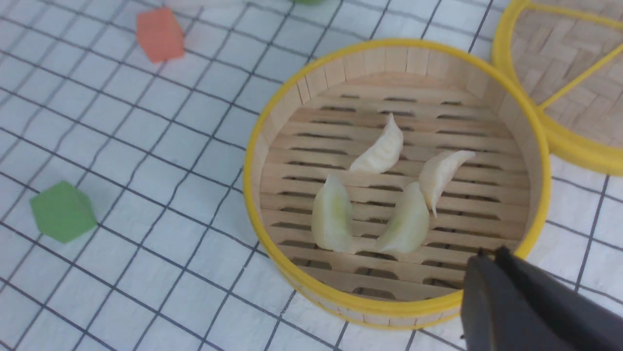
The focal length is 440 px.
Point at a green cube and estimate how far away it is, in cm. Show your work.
Pixel: (64, 213)
Endpoints: (49, 188), (76, 237)
Apparent span = sqrt((76 - 49)^2 + (237 - 188)^2) = 56 px
Physical span ≈ 4.9 cm
Distance = focal length * physical span / apparent span = 440 * 4.9 / 56 = 38.5 cm
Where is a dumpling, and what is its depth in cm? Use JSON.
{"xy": [377, 160], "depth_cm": 35.4}
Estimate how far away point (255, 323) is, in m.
0.350
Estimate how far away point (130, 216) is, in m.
0.407
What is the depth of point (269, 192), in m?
0.363
